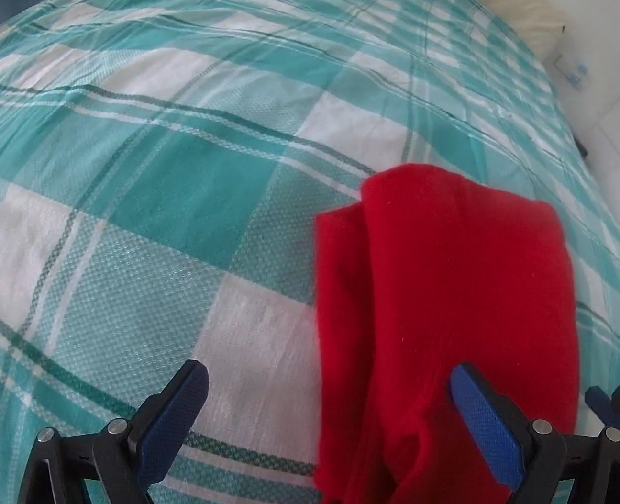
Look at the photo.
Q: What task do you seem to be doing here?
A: I seem to be folding or picking up a piece of cloth.
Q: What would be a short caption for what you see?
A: Folded red cloth on a checked bedspread
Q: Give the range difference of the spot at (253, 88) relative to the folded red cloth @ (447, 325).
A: 74 millimeters.
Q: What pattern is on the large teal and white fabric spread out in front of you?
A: Checked plaid with thin stripes
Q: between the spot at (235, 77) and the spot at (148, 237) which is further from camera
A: The spot at (235, 77).
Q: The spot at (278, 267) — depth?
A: 143 millimeters.
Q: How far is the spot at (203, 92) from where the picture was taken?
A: 184 millimeters.
